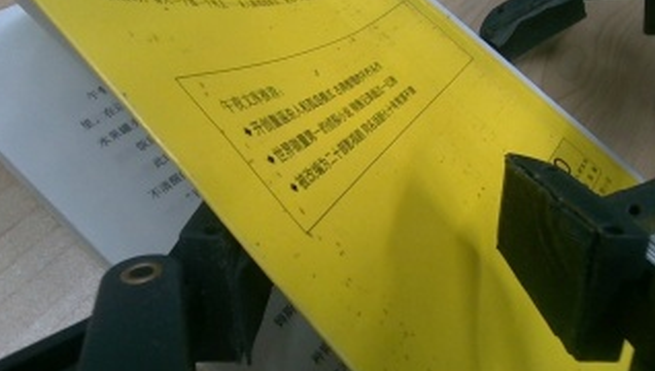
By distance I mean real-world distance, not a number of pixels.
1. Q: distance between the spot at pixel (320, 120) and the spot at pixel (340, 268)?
4.7cm.
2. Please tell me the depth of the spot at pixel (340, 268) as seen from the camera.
8.3cm.
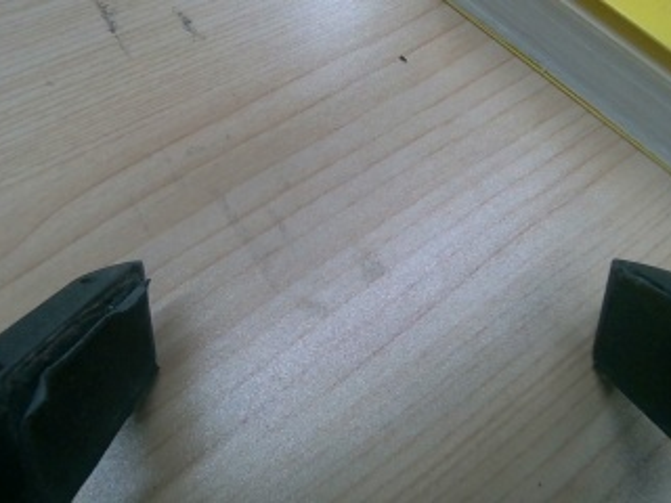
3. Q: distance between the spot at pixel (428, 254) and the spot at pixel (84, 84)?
11.1cm.
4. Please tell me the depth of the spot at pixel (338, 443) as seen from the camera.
9.1cm.
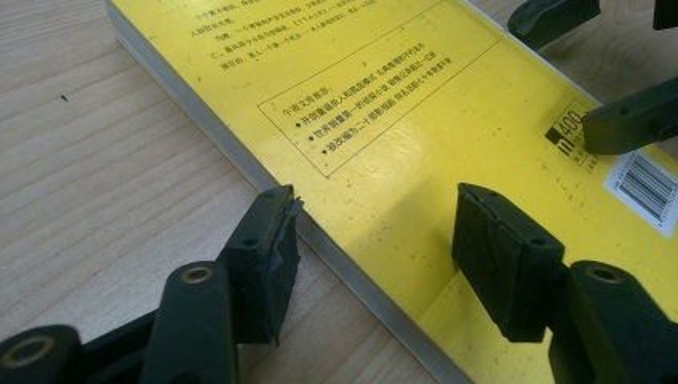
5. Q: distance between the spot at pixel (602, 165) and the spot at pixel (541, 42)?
7.9cm.
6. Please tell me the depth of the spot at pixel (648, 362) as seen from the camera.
4.5cm.
